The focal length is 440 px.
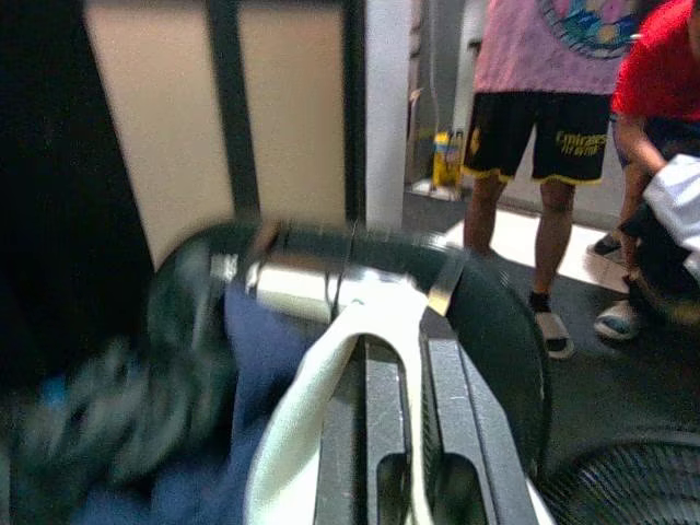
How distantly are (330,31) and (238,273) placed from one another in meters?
0.74

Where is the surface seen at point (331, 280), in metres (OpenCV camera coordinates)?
(-0.016, 0.020, 0.368)

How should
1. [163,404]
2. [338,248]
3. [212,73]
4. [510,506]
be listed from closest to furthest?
1. [510,506]
2. [163,404]
3. [338,248]
4. [212,73]

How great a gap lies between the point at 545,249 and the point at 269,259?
0.97 meters

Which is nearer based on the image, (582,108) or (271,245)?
(271,245)

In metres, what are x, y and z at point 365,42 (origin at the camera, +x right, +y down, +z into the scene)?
(0.031, -0.472, 0.970)

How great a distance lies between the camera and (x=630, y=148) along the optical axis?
1131 millimetres

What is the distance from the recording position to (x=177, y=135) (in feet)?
2.48

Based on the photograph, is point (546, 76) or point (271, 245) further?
point (546, 76)

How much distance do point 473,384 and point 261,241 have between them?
1.142ft

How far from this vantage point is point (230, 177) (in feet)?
2.78

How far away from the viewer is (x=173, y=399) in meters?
0.18

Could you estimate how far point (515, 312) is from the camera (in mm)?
335

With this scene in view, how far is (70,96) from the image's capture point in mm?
382

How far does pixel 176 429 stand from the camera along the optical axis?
173 mm

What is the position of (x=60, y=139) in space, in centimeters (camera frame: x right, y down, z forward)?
(-25.5, -10.3, 38.6)

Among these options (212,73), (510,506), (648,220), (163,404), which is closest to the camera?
(510,506)

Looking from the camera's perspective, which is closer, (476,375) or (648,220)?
(476,375)

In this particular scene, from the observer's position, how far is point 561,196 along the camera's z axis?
1083 mm

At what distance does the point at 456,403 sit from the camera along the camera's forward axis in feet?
0.24

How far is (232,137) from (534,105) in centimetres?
68.3

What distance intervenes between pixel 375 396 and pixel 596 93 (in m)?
1.10

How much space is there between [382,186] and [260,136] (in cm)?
37.4
